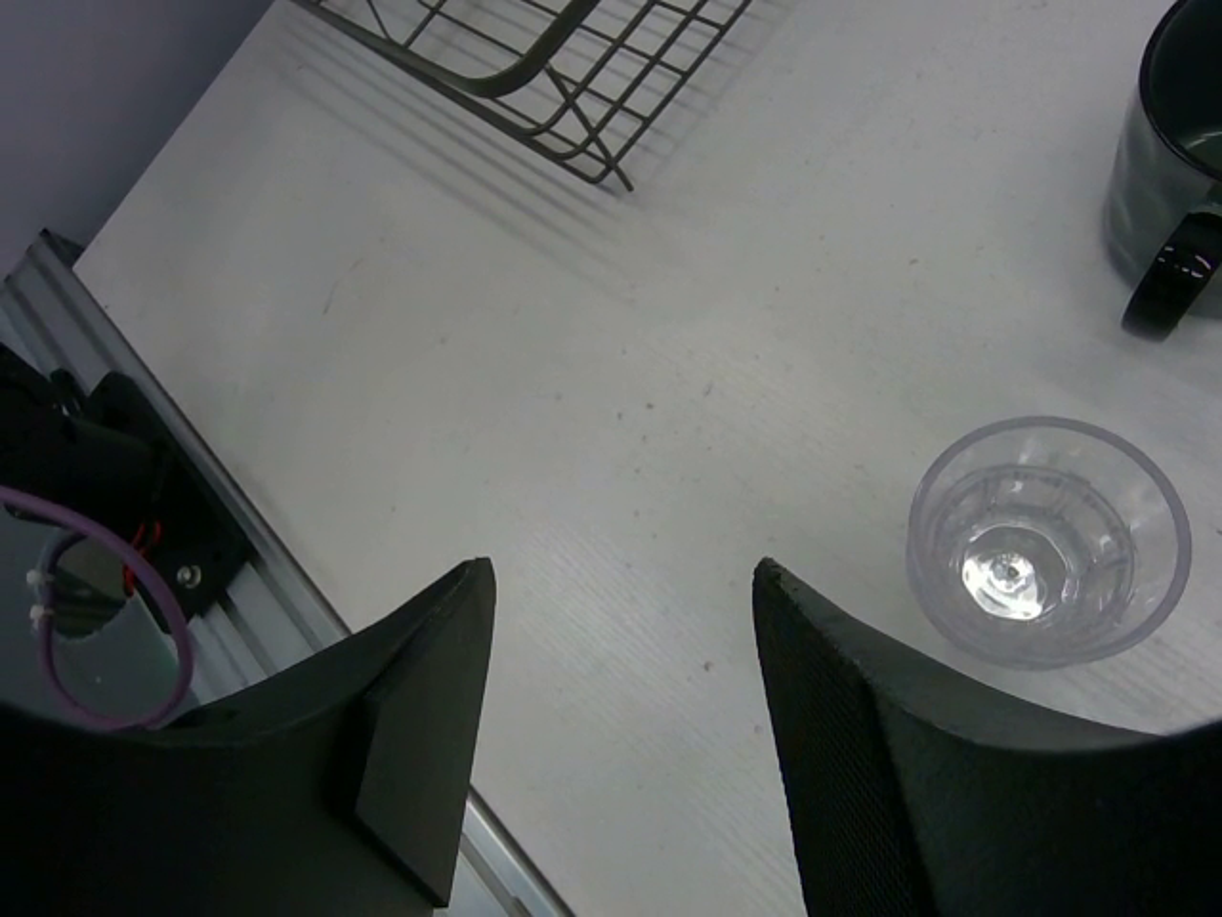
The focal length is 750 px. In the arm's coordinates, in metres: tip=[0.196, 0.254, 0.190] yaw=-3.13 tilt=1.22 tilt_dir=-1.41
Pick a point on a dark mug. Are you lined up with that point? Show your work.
Dark mug: at (1165, 199)
Where the gripper would land if lowered straight down: (791, 640)
Offset right in the picture ≈ 0.139 m
Offset up in the picture ≈ 0.124 m
Picture right, in the arm's axes = (cos(yaw), sin(yaw)) = (cos(-3.13), sin(-3.13)) = (-1.000, -0.012)
Picture up, in the arm's axes = (-sin(yaw), cos(yaw)) = (0.012, -1.000)
Move = offset right · picture right + offset up · picture up = 0.139 · (-1.000, -0.012) + 0.124 · (0.012, -1.000) = (-0.138, -0.126) m
Goal = tip + move = (0.196, 0.254) + (-0.138, -0.126) = (0.058, 0.128) m
Length of the move = √((-0.138)² + (-0.126)²) = 0.187 m
Lined up (within 0.02 m)? 0.187 ≥ 0.02, so no
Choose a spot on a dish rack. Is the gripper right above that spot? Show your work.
Dish rack: at (600, 46)
Where the gripper would land if lowered straight down: (791, 640)
Offset right in the picture ≈ -0.084 m
Offset up in the picture ≈ 0.337 m
Picture right, in the arm's axes = (cos(yaw), sin(yaw)) = (cos(-3.13), sin(-3.13)) = (-1.000, -0.012)
Picture up, in the arm's axes = (-sin(yaw), cos(yaw)) = (0.012, -1.000)
Move = offset right · picture right + offset up · picture up = -0.084 · (-1.000, -0.012) + 0.337 · (0.012, -1.000) = (0.088, -0.336) m
Goal = tip + move = (0.196, 0.254) + (0.088, -0.336) = (0.284, -0.082) m
Length of the move = √(0.088² + (-0.336)²) = 0.347 m
Lined up (within 0.02 m)? 0.347 ≥ 0.02, so no
